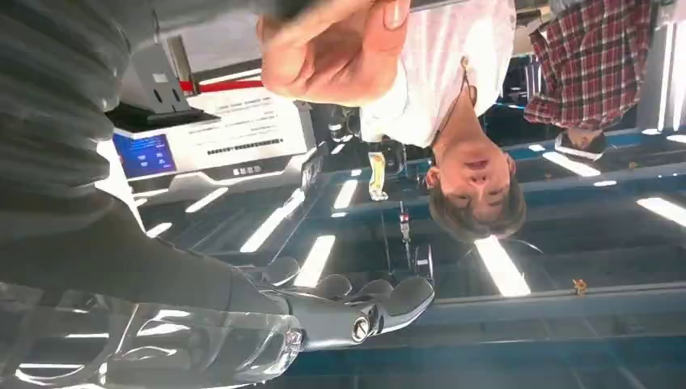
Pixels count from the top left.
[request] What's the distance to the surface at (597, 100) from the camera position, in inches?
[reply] 70
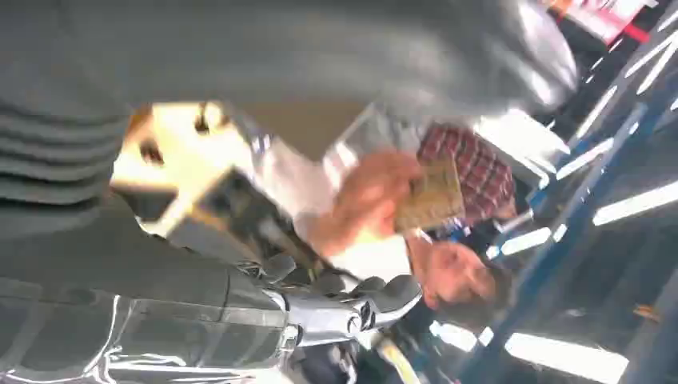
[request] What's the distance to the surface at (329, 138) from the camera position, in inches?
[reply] 15
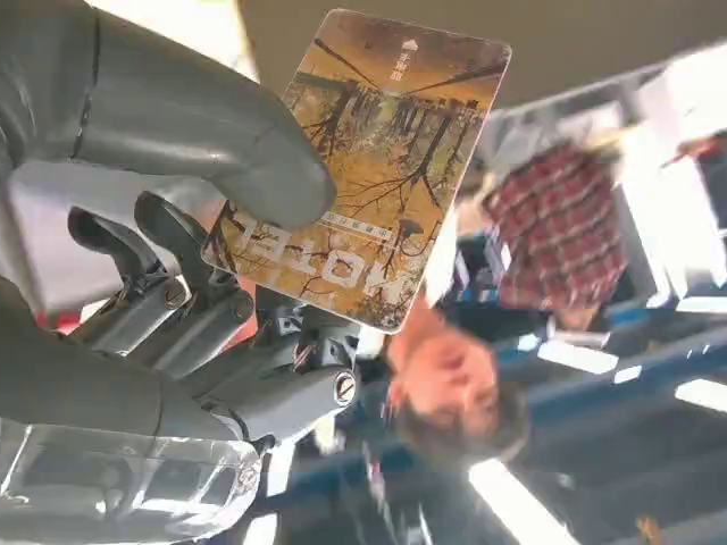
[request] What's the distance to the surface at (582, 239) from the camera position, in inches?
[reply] 84
